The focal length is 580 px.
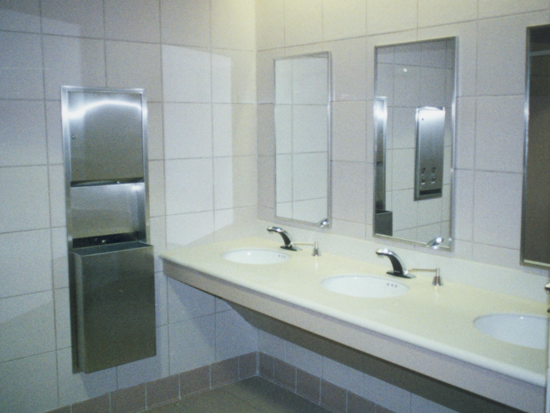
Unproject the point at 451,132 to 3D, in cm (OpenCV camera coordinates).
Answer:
(82, -34, 269)

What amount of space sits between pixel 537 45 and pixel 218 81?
195cm

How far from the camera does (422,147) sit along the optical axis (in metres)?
2.81

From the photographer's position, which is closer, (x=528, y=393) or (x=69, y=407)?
(x=528, y=393)

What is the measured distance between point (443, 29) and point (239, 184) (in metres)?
1.69

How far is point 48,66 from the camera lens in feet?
10.0

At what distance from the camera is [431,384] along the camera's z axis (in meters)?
2.57

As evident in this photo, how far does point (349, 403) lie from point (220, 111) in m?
1.92

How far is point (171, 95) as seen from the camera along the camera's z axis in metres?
3.49

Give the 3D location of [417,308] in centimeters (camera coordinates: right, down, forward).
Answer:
(59, 42, 238)

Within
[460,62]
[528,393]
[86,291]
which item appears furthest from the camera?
[86,291]

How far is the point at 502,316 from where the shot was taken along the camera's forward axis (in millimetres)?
2331

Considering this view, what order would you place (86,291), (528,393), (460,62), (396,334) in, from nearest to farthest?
(528,393) → (396,334) → (460,62) → (86,291)

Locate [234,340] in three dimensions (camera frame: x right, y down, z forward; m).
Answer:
(-0.27, 0.90, 3.92)

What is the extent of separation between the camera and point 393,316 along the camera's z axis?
7.51 ft

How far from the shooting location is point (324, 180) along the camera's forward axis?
3.40 meters

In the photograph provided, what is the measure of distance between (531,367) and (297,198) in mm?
1995

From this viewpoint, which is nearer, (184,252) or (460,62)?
(460,62)

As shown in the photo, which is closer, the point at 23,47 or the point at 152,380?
the point at 23,47

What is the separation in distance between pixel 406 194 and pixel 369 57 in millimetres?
754

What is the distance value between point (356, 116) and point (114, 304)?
65.9 inches

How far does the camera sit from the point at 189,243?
3.69 meters

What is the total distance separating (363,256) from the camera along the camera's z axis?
321 cm
